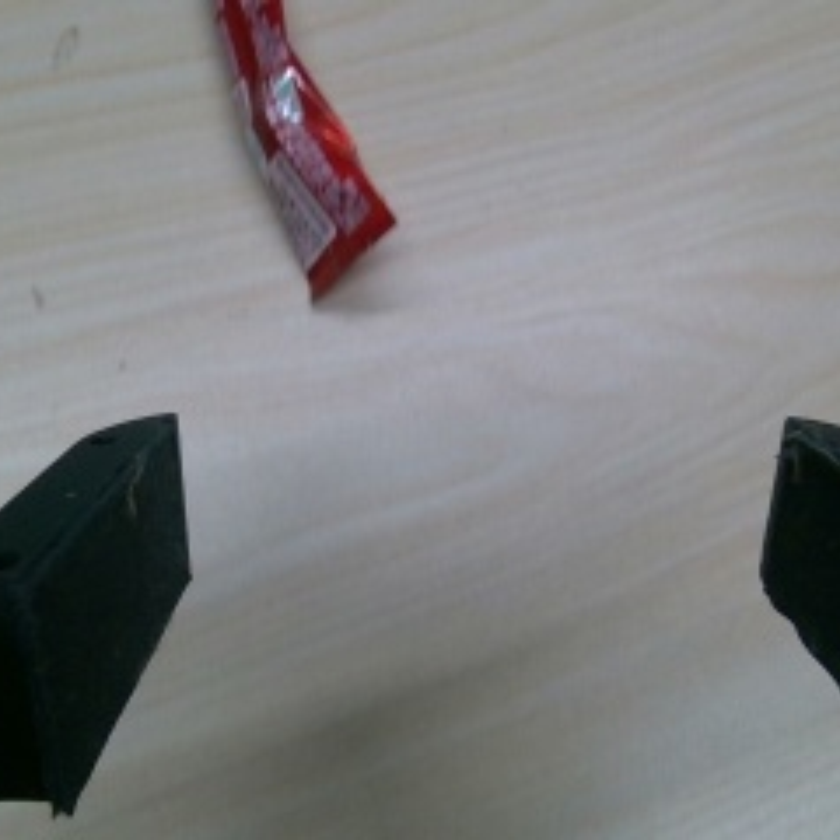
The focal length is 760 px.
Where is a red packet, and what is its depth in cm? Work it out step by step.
Location: (334, 211)
Opposite edges: (252, 155), (336, 119)
Span in pixels = √((336 − 252)² + (155 − 119)²) = 91 px
Actual span ≈ 2.2 cm
Depth = focal length × actual span ÷ span in pixels = 760 × 2.2 ÷ 91 = 18.4 cm
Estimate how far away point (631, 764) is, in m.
0.134
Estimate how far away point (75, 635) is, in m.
0.071
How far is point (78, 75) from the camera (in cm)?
20.0
